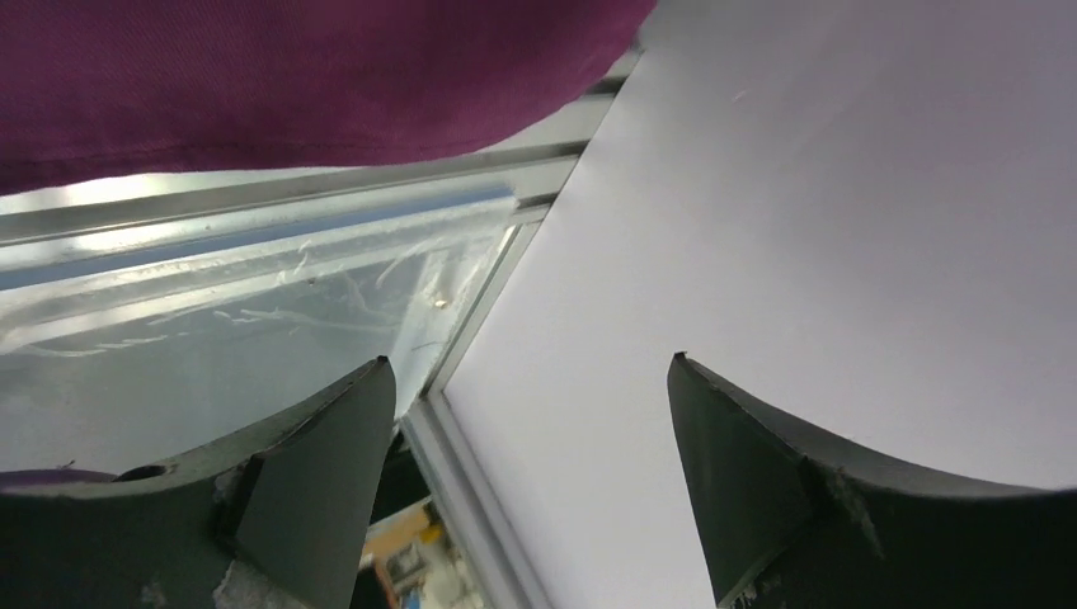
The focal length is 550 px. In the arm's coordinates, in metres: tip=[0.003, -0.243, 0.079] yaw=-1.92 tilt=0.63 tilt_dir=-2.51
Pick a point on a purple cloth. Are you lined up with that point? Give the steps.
Purple cloth: pixel (155, 85)
Going straight down, the gripper lands at: (407, 170)
Gap right in the picture ≈ -0.038 m
Gap up in the picture ≈ 0.065 m
Picture right, in the arm's axes = (cos(yaw), sin(yaw)) = (cos(-1.92), sin(-1.92)) = (-0.342, -0.940)
Picture up, in the arm's axes = (-sin(yaw), cos(yaw)) = (0.940, -0.342)
Move = gap right × picture right + gap up × picture up = -0.038 × (-0.342, -0.940) + 0.065 × (0.940, -0.342) = (0.074, 0.013) m
Target = tip + move = (0.003, -0.243) + (0.074, 0.013) = (0.077, -0.230) m
Distance to move = √(0.074² + 0.013²) = 0.075 m
Lined up (within 0.02 m)? 0.075 ≥ 0.02, so no
